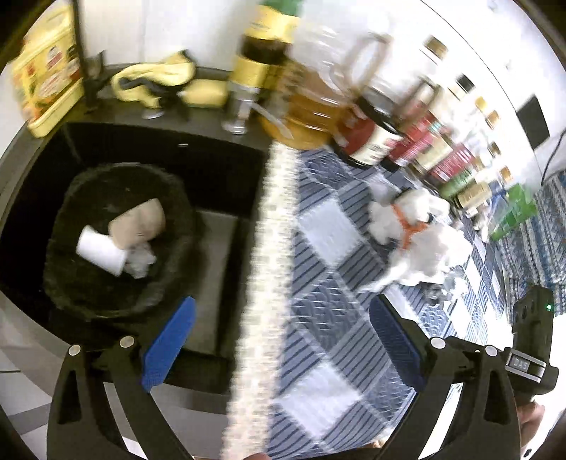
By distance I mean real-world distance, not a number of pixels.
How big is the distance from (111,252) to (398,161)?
21.01 inches

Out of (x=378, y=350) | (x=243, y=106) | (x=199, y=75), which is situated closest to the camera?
(x=378, y=350)

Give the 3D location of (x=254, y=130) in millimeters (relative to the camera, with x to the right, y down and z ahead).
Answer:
(-46, -160, 303)

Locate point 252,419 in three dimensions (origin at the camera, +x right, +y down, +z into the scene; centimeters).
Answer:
(-3.1, 17.9, 15.6)

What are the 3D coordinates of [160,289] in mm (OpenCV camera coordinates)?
(-146, 62, 222)

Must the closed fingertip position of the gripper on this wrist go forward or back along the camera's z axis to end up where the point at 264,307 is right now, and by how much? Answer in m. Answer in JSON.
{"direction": "forward", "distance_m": 0.078}

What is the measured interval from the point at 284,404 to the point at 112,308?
0.305 metres

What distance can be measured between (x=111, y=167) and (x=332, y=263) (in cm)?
36.9

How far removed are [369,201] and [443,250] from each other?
152 millimetres

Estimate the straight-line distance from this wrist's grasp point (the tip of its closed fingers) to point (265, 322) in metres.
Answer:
0.090

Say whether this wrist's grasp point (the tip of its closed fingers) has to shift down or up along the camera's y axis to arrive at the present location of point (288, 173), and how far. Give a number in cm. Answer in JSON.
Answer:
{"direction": "up", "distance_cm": 12.0}

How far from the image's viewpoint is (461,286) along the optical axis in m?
0.265

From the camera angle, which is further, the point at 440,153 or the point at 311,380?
the point at 440,153

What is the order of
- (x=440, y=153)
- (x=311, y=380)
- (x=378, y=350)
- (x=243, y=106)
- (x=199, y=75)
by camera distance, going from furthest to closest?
1. (x=440, y=153)
2. (x=199, y=75)
3. (x=243, y=106)
4. (x=378, y=350)
5. (x=311, y=380)

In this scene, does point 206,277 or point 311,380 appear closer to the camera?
point 311,380

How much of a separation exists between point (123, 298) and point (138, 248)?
92 millimetres

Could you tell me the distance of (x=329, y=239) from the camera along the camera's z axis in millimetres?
269

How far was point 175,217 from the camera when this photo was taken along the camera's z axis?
264mm

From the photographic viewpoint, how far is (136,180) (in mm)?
297

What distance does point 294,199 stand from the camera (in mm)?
272

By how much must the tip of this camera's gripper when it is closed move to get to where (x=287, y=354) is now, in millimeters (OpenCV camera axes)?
(3, 84, 67)

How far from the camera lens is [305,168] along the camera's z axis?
30.3 cm

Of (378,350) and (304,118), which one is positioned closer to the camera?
(378,350)

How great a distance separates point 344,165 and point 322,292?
0.694 feet

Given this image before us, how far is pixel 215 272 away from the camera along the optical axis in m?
0.387

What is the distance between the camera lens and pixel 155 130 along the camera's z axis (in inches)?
10.05

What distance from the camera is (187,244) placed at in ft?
0.824
